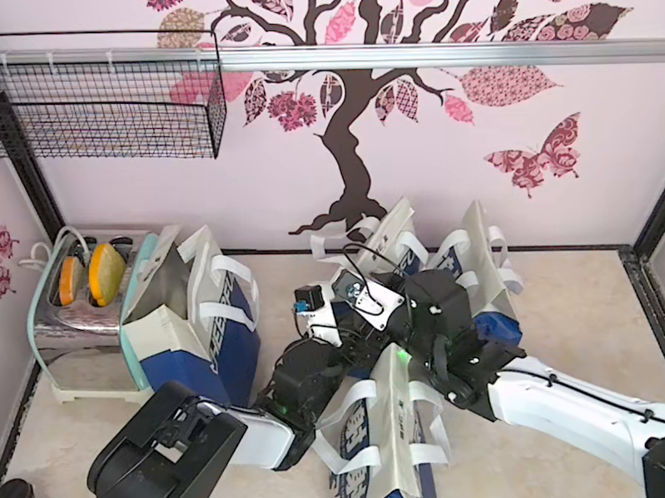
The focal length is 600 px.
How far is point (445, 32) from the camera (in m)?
0.938
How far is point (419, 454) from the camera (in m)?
0.705
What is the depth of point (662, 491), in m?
0.475
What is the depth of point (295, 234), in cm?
124.6
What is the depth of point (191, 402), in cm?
59.4
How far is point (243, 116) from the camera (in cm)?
105.3
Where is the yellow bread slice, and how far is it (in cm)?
(106, 265), 94.9 cm
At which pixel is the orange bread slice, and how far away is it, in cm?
(71, 276), 92.7 cm
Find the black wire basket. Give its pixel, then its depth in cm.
(48, 96), 96.1 cm
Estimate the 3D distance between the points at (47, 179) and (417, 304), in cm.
81.7
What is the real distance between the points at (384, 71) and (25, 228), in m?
0.710
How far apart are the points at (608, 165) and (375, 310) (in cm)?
65.9
